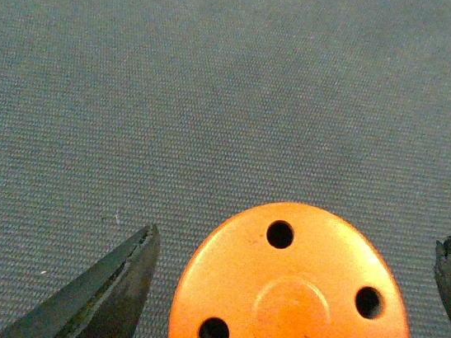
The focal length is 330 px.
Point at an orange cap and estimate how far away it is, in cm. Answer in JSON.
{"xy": [284, 271], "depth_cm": 7.4}
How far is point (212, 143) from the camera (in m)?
0.156
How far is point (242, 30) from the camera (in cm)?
19.4
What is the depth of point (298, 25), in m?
0.199
